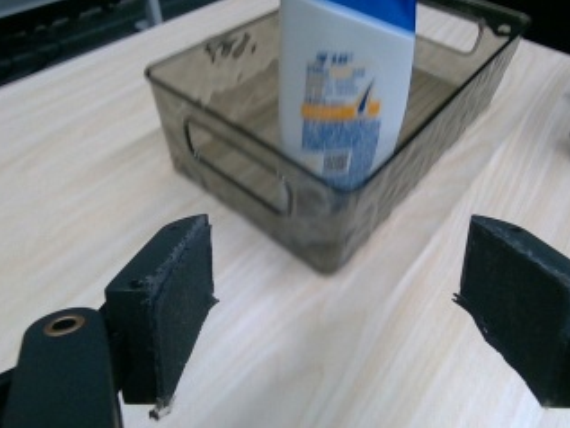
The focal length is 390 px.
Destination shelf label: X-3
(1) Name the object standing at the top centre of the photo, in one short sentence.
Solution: It is a white plastic bottle with a blue top.
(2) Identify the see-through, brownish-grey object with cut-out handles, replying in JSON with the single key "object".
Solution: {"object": "plastic storage basket"}
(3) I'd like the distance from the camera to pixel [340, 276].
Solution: 23.6cm
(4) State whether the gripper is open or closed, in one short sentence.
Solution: The gripper is open.
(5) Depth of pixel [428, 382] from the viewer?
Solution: 19.7cm
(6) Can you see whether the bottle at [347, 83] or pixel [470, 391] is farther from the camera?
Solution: pixel [470, 391]
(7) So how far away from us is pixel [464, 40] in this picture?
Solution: 42.5cm
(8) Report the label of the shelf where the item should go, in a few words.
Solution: Shelf X-3
